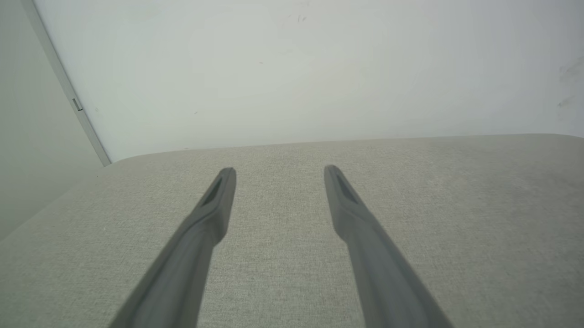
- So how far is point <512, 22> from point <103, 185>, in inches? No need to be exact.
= 38
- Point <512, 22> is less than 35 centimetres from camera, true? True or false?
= False.
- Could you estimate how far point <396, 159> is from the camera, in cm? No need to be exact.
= 39
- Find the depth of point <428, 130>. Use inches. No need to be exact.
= 26
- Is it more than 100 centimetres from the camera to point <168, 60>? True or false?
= False.
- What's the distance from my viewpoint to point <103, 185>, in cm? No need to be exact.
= 40
